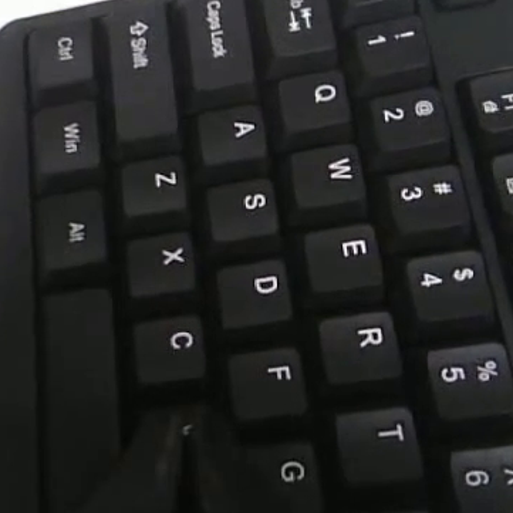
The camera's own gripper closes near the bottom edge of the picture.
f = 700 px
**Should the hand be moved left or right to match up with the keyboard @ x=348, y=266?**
Right for the keyboard @ x=348, y=266.

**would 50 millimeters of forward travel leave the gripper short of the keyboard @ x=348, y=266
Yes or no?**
no

